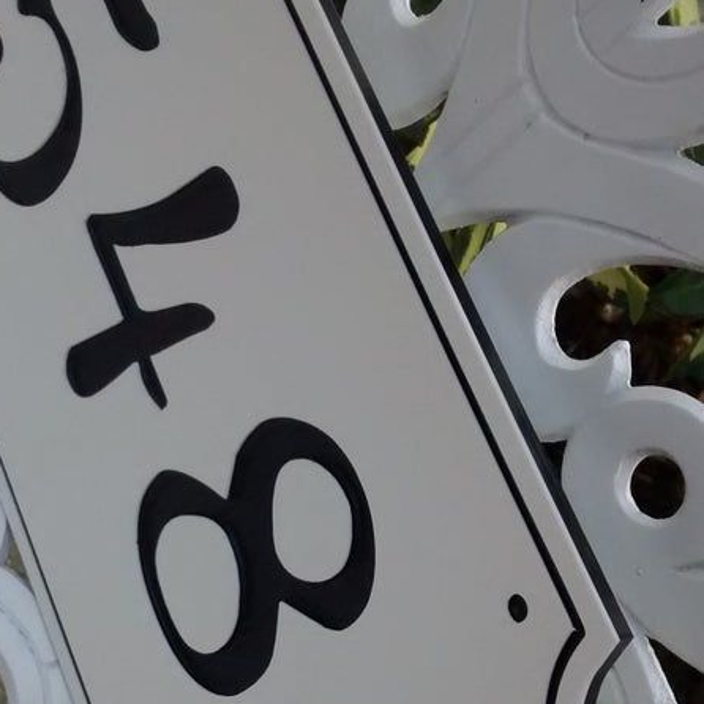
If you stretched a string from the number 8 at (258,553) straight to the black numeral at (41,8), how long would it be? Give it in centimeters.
Somewhere around 17.6 cm.
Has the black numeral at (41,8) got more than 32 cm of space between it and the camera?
Yes.
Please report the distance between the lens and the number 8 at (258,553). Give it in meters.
Maybe 0.509 m.
